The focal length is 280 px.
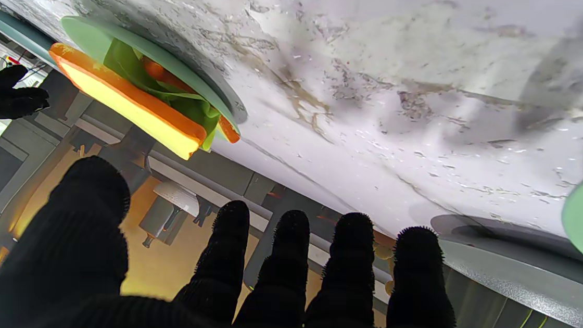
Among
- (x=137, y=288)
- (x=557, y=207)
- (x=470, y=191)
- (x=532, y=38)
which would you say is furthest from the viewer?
(x=137, y=288)

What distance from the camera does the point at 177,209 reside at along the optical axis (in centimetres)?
64.9

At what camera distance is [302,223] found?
0.457ft

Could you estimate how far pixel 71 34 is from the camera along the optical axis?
0.24m

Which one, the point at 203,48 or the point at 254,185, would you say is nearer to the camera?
the point at 203,48

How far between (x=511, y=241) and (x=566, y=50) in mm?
189

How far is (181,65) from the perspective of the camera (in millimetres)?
205

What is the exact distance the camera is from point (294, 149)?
294mm

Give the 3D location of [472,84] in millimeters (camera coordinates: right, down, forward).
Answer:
(64, -28, 106)

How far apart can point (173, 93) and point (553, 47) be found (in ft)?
0.66

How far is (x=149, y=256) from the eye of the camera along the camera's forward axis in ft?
2.06

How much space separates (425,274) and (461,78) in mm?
71

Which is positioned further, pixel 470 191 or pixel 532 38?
pixel 470 191

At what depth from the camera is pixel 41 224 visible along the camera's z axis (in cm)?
5.6

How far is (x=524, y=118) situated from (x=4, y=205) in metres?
1.11

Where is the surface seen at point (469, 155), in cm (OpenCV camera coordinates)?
(8.7, -0.4, 14.7)

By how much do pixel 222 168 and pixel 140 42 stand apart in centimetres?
47.7

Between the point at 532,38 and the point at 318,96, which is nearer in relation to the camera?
the point at 532,38

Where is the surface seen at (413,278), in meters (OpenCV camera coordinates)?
(0.044, 0.042, 0.106)

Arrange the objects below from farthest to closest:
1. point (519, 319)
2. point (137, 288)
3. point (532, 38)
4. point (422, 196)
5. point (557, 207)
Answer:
point (137, 288)
point (519, 319)
point (422, 196)
point (557, 207)
point (532, 38)

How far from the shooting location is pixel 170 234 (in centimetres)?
63.4

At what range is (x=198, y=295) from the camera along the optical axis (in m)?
0.10
